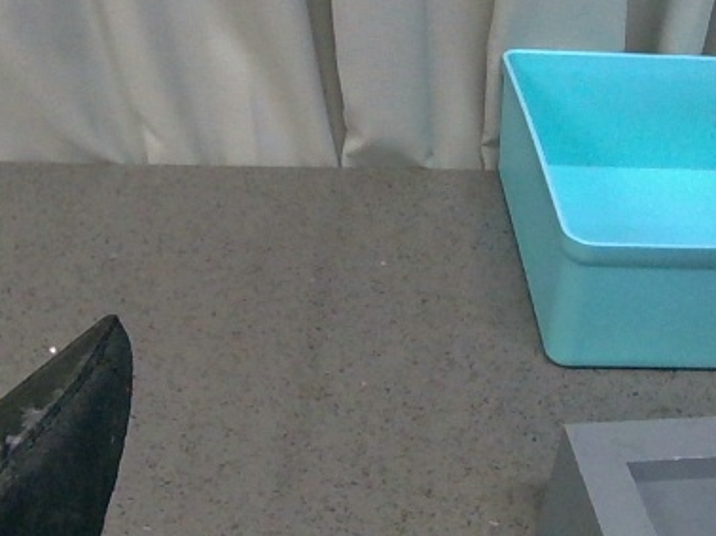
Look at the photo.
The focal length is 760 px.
Tell me whether the box at pixel x=680, y=529 is left or right of the end effector.
[A] left
[B] right
B
Project the fingertip-to-box at pixel x=680, y=529 vector onto the approach axis: how long is it?
[A] 11.2 cm
[B] 20.3 cm
A
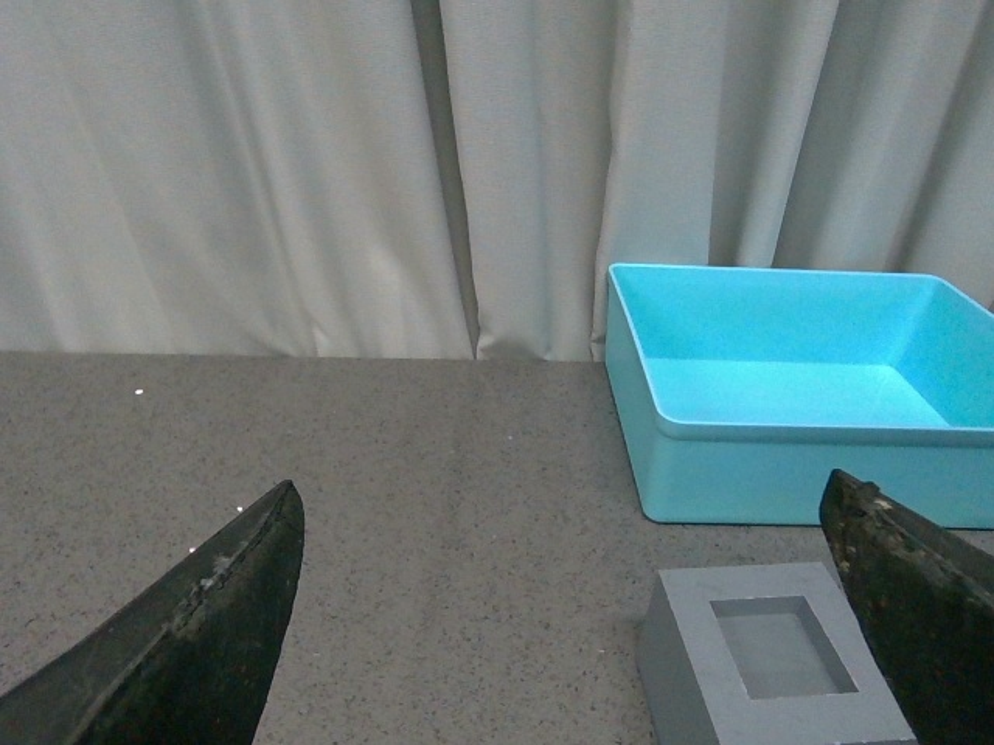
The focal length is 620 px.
Tell me whether the box at pixel x=754, y=655 is left or right of the end effector.
[A] right
[B] left
A
Project the fingertip-to-box at pixel x=754, y=655 vector onto the approach axis: how long is it?
[A] 6.4 cm
[B] 11.2 cm
[C] 2.1 cm
[D] 3.7 cm
B
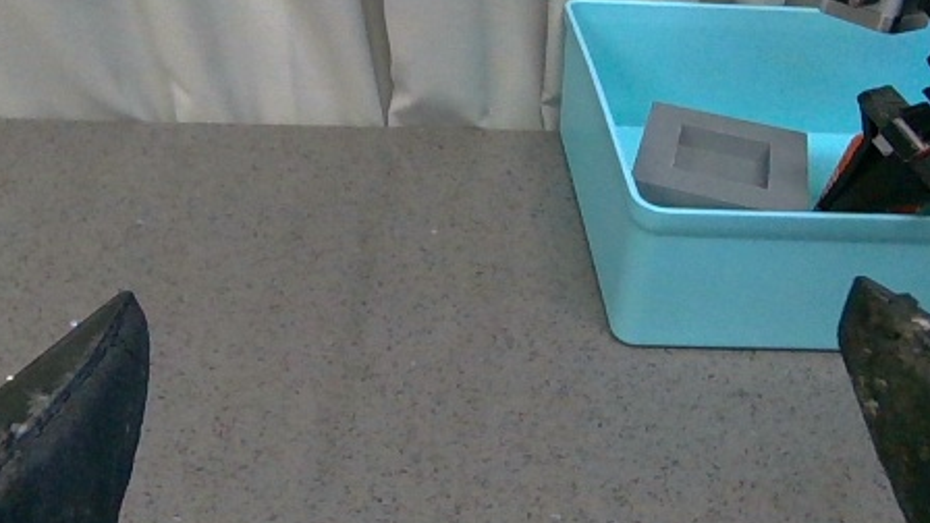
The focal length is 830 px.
Tell me whether the box at pixel x=690, y=277 is left or right of the end effector.
[A] left
[B] right
B
Project the fingertip-to-box at pixel x=690, y=277 vector onto the approach axis: how long is it?
[A] 52.6 cm
[B] 109.9 cm
[C] 25.2 cm
[D] 12.0 cm
C
